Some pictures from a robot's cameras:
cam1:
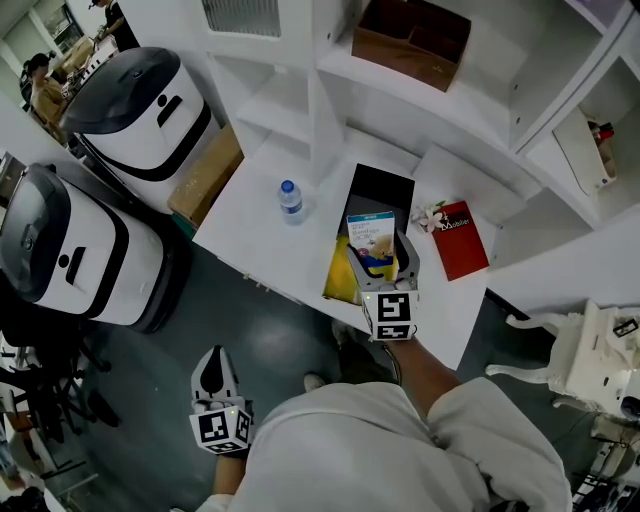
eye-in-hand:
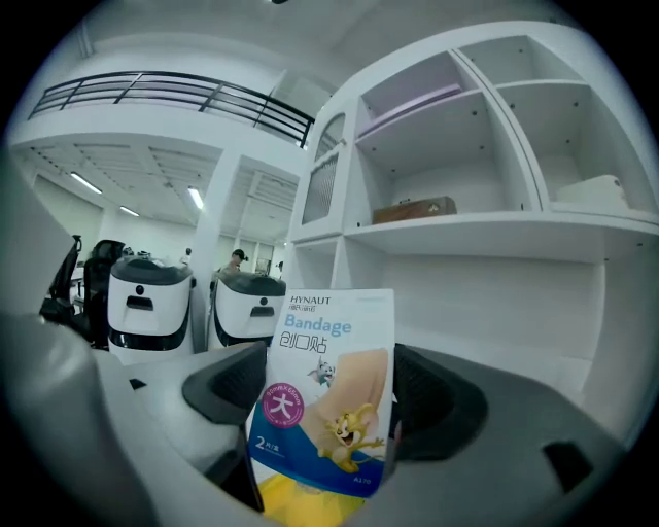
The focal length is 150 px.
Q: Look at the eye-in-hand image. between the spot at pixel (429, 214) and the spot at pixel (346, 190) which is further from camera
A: The spot at pixel (346, 190) is deeper.
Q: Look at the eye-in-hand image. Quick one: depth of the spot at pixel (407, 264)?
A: Somewhere near 526 millimetres.
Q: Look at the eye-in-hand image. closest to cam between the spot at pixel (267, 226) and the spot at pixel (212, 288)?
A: The spot at pixel (212, 288) is nearer the lens.
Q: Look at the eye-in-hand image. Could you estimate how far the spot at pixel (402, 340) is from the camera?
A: Approximately 494 millimetres.
